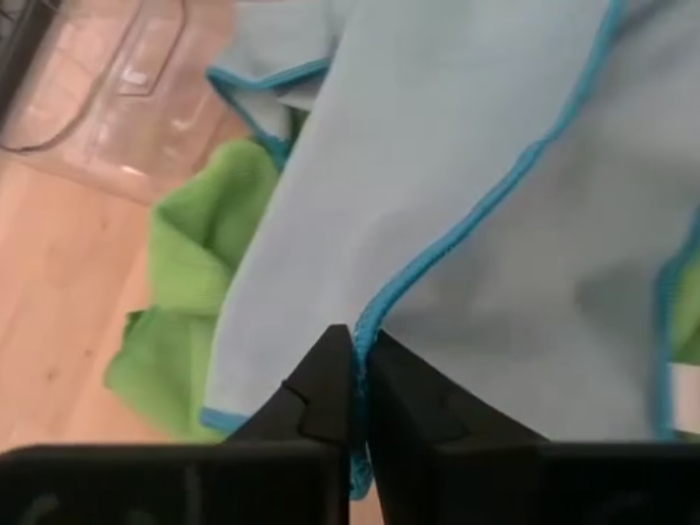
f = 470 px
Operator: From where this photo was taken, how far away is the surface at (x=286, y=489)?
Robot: Estimated at 3.5 centimetres.
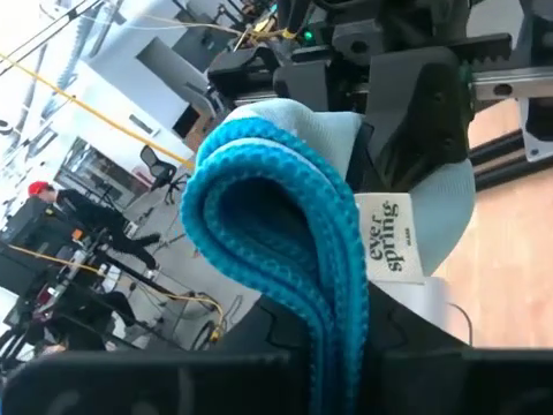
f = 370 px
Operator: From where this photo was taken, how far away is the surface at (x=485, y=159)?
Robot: Estimated at 52.6 centimetres.
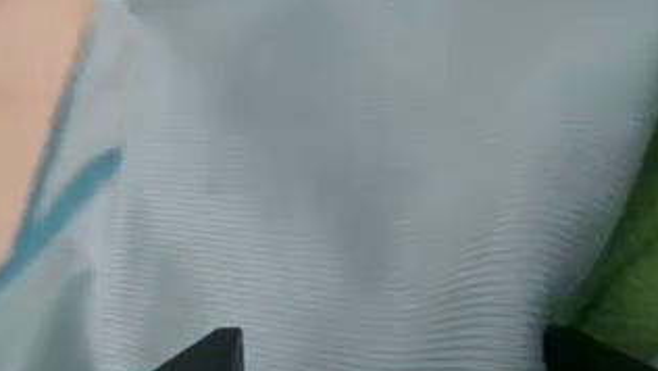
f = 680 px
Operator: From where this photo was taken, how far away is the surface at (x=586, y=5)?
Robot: Estimated at 10.8 centimetres.
